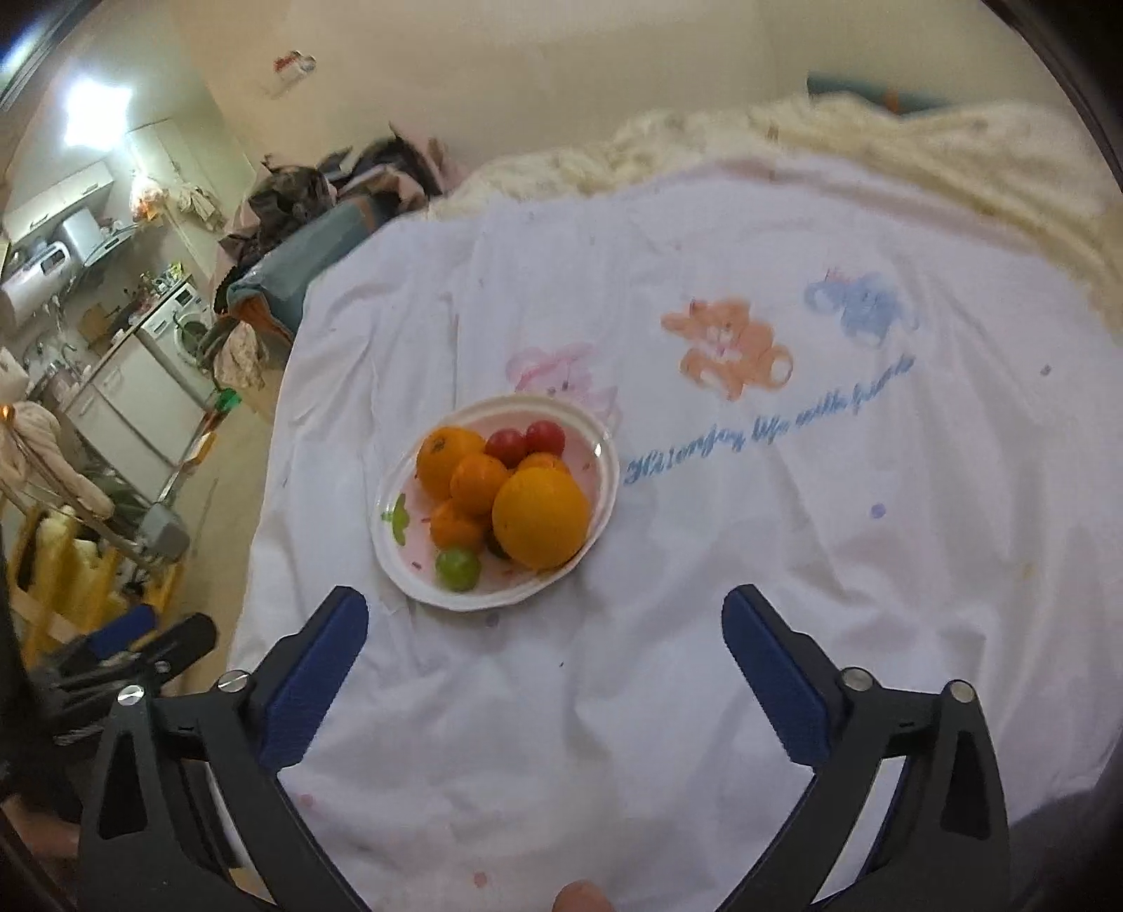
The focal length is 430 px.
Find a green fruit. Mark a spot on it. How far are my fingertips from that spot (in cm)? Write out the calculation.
Where the fingertips would meet: pixel (549, 586), depth ≈ 12.9 cm
Green fruit: pixel (458, 569), depth ≈ 28.0 cm
Forward = object depth - fingertip depth = 28.0 - 12.9 = 15.1 cm
Right of the fingertips ≈ -5.9 cm
Down from the fingertips ≈ 3.1 cm
Straight-line distance = √(forward² + right² + down²) = √(15.1² + (-5.9)² + 3.1²) = 16.5 cm
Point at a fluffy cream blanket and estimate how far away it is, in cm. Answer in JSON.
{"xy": [808, 140], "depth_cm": 60.9}
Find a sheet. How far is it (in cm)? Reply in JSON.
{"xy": [702, 562], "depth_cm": 24.0}
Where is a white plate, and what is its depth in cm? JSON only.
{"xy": [394, 562], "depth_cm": 30.1}
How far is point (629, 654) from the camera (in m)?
0.221
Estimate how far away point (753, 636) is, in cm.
8.9
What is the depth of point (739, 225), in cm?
46.9
